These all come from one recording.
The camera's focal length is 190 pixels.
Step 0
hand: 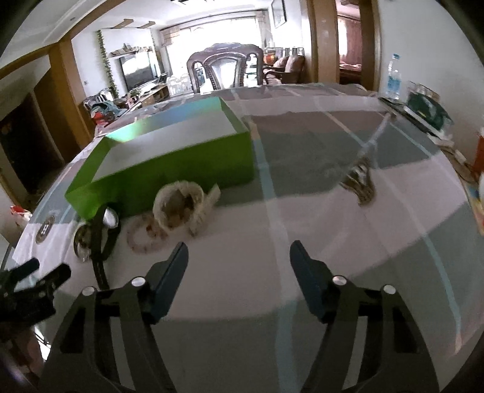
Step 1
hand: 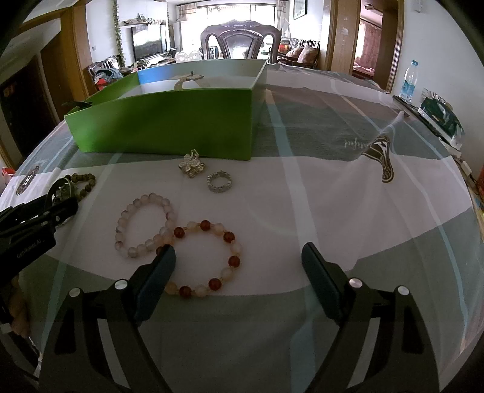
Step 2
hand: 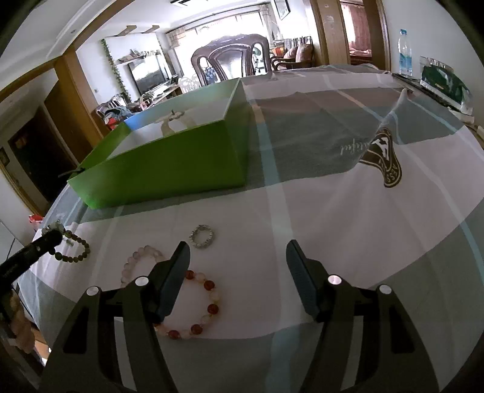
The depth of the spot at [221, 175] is 0.179 meters.
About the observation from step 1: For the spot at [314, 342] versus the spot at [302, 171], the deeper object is the spot at [302, 171].
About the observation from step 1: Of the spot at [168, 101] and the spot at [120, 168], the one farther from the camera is the spot at [120, 168].
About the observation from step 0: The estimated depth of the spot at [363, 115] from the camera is 0.403 meters.
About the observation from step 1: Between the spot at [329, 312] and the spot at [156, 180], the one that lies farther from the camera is the spot at [156, 180].
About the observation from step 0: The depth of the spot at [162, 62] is 4.301 meters.
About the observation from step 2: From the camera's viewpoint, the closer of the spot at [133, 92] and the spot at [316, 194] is the spot at [316, 194].
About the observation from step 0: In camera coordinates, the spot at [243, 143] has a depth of 0.212 meters.
